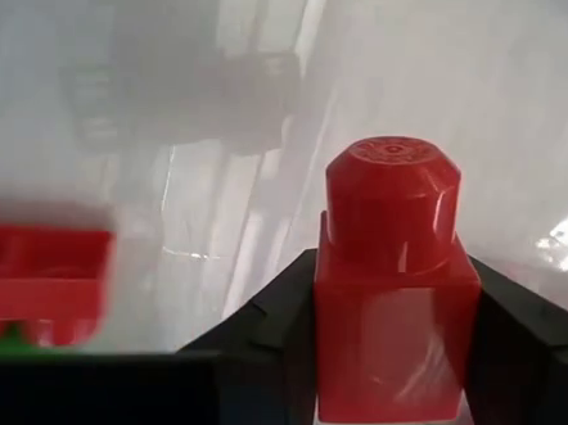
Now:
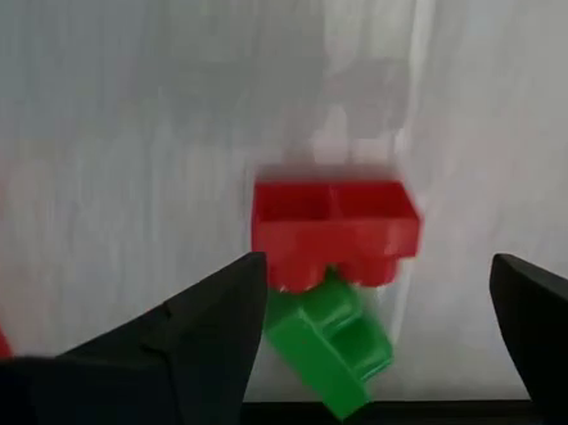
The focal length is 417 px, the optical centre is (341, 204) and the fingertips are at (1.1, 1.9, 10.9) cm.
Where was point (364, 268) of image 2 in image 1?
[44, 328]
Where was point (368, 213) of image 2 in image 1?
[51, 262]
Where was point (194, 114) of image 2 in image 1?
out of view
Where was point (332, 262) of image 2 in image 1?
[1, 320]
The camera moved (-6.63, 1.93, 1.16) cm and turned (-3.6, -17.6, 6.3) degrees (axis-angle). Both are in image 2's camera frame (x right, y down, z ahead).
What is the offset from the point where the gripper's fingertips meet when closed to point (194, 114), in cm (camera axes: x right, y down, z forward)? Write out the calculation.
In image 1: out of view, so can't triangulate
Depth ≈ 16.5 cm
Right of the camera = (x - centre x) × depth / focal length = (194 - 341) × 16.5 / 417 = -5.8 cm
Down from the camera = (y - centre y) × depth / focal length = (114 - 204) × 16.5 / 417 = -3.6 cm
Offset = (right, down, depth) - fingertips = (-5.8, -3.6, 16.5) - (1.1, 1.9, 10.9) = (-6.9, -5.5, 5.6) cm
If I closed now, would that point be between the fingertips? no
